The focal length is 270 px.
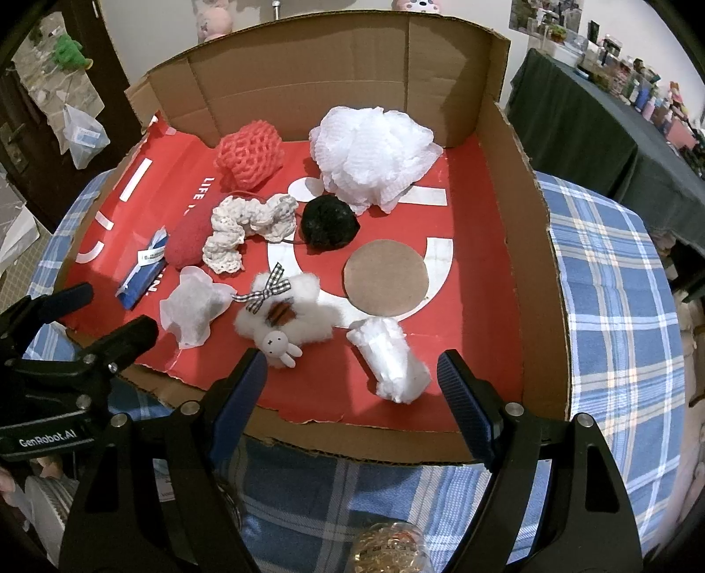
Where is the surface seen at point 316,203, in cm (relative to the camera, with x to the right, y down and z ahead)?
(-2.3, -5.3, 17.9)

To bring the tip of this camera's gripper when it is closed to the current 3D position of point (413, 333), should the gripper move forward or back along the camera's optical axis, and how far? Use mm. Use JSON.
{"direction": "forward", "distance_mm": 33}

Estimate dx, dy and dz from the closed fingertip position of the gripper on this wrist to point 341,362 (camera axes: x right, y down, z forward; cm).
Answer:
(-0.6, 1.2, 2.7)

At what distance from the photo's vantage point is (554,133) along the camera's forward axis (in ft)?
1.84

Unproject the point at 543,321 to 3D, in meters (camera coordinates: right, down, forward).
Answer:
(0.089, 0.019, 0.101)

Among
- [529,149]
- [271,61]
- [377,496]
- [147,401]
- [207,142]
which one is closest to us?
[377,496]

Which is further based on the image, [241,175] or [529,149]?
[529,149]

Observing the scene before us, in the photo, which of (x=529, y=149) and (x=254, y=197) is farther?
(x=529, y=149)

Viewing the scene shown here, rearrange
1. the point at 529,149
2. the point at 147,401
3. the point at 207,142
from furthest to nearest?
the point at 529,149, the point at 207,142, the point at 147,401

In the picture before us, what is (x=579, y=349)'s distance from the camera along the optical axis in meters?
0.14

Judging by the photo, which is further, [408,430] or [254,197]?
[254,197]

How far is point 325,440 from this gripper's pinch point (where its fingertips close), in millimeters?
44

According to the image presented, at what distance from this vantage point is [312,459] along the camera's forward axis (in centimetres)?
12.9

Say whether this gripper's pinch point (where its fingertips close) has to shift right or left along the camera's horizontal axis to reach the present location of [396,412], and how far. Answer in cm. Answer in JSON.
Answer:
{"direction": "right", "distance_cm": 2.5}

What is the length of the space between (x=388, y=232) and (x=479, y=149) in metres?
0.12

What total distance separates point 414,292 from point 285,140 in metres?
0.22

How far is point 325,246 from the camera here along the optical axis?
184 millimetres

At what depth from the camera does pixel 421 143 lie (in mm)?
172

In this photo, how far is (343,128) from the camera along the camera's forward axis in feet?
0.56

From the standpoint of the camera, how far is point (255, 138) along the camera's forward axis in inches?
7.72

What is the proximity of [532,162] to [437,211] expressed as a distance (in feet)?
2.84

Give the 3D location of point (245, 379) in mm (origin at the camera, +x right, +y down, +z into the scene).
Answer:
(-37, 35, 87)

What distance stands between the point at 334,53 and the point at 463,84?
0.12 metres

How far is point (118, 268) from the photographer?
0.19m

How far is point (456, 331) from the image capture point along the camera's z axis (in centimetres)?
16.0

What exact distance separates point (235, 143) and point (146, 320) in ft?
0.49
